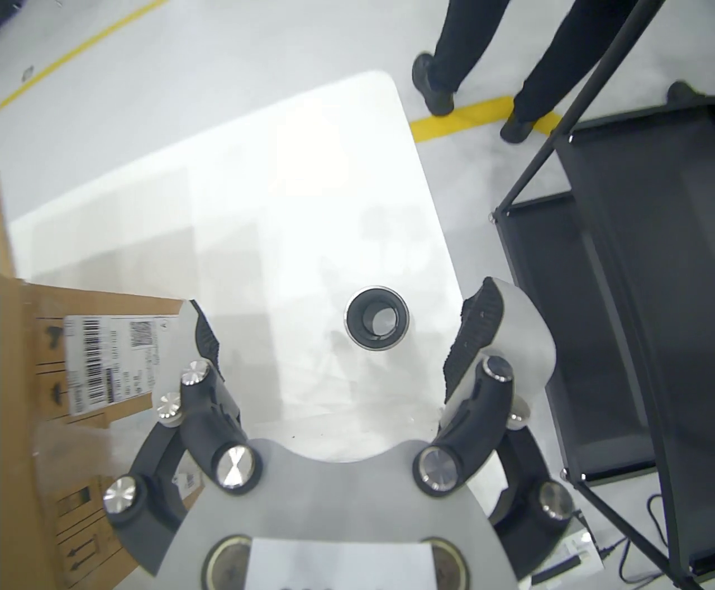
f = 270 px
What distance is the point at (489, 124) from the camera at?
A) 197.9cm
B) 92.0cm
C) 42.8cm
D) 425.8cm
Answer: B
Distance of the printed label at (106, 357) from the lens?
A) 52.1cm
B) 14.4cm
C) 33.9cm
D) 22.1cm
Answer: D
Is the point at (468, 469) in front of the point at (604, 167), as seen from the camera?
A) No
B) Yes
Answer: B
